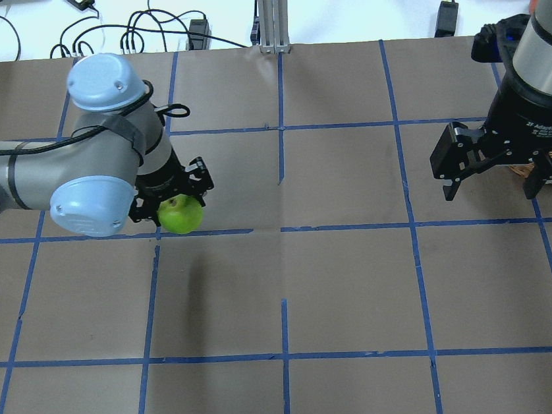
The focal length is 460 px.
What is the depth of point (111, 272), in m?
0.868
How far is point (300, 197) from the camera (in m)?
0.909
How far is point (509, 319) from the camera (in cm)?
79.3
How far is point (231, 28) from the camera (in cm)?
122.0
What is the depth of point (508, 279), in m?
0.821
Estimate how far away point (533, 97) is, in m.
0.382
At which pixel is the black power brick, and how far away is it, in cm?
(196, 42), 116.3 cm
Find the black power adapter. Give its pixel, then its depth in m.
(446, 21), 1.154 m
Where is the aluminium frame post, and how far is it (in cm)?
(274, 35), 102.6 cm
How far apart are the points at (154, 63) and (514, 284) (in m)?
0.904
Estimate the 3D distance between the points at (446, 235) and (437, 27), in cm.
60.9
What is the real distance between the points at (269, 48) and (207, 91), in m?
0.173
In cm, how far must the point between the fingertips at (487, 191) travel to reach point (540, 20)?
22.4
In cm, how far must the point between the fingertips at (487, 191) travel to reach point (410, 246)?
33.0
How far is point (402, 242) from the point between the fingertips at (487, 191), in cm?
33.1
